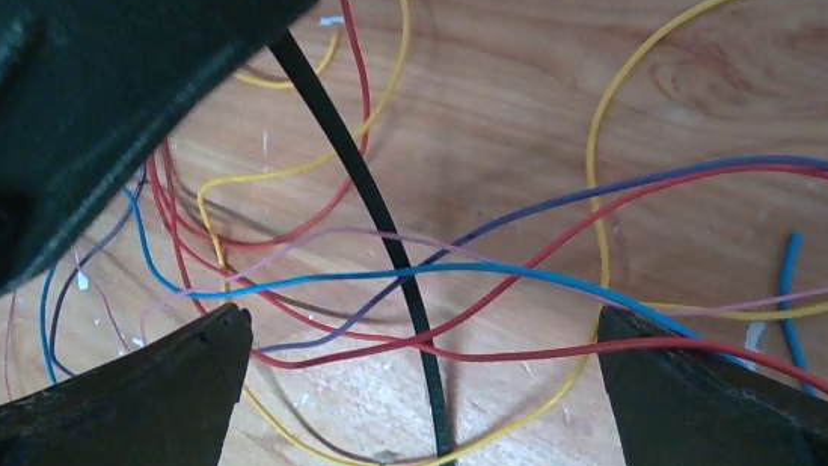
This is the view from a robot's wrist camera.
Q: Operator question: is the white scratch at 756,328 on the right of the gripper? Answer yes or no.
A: Yes
